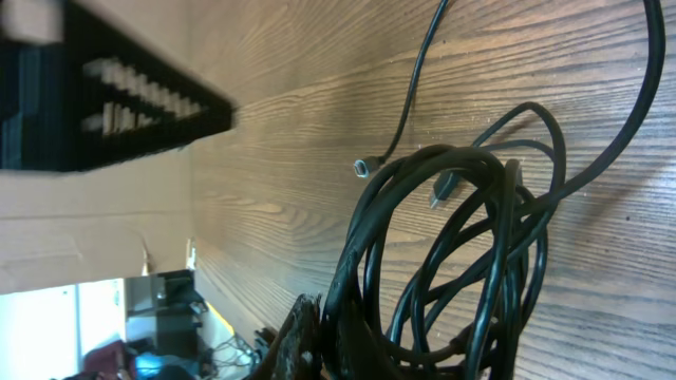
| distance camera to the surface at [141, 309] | 349.6 cm |
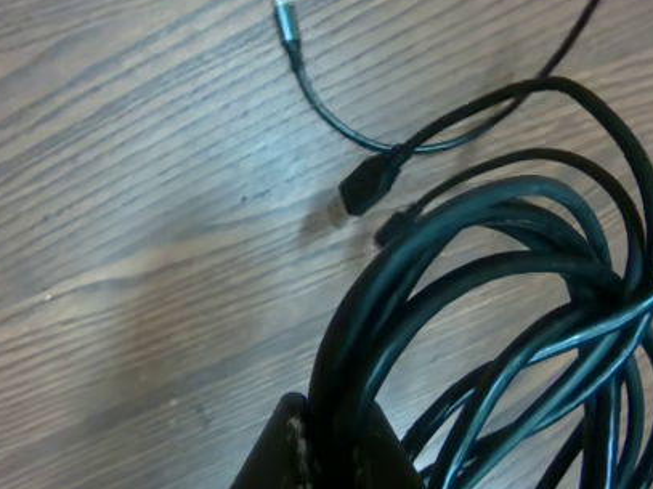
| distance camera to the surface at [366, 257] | 30.7 cm |
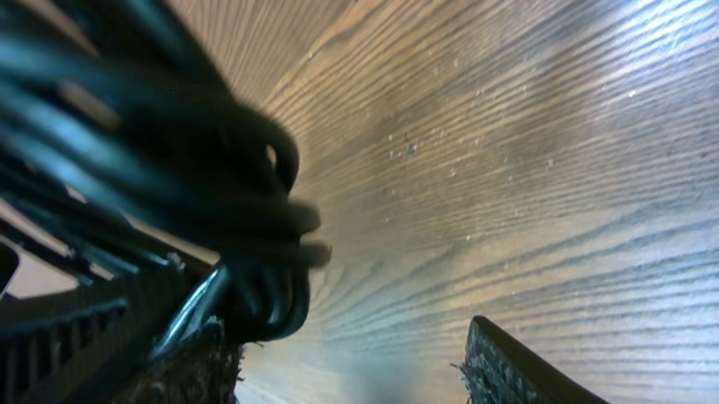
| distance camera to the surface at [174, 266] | 10.8 cm |
